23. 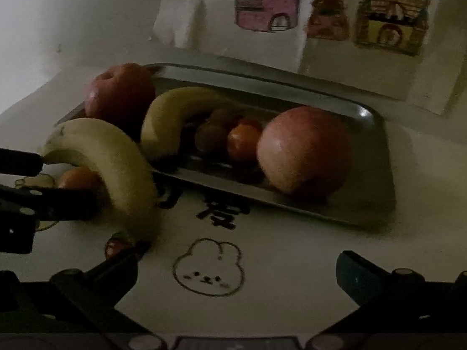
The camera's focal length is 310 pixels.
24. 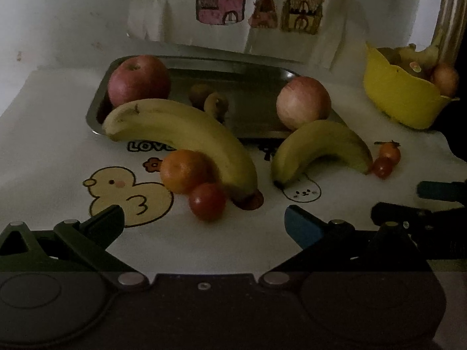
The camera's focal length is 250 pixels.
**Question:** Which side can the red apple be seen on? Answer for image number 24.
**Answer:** Left.

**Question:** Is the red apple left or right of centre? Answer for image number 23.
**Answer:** Right.

